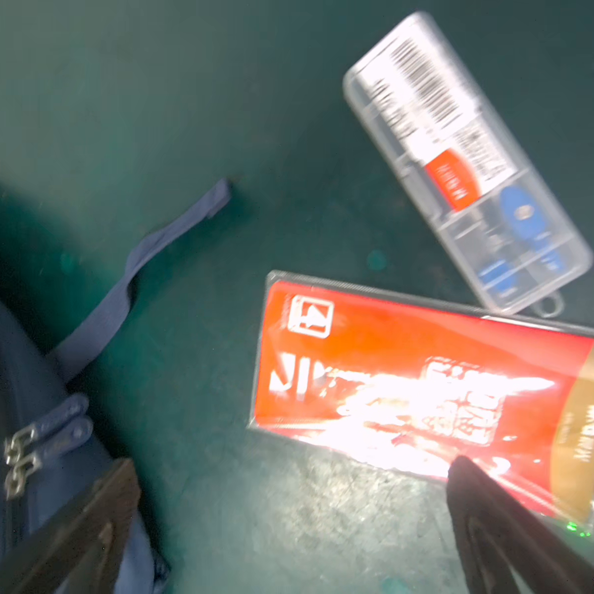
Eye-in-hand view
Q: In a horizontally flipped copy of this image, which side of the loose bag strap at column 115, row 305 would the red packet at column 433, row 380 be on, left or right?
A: Left
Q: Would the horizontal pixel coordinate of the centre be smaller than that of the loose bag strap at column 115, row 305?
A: No
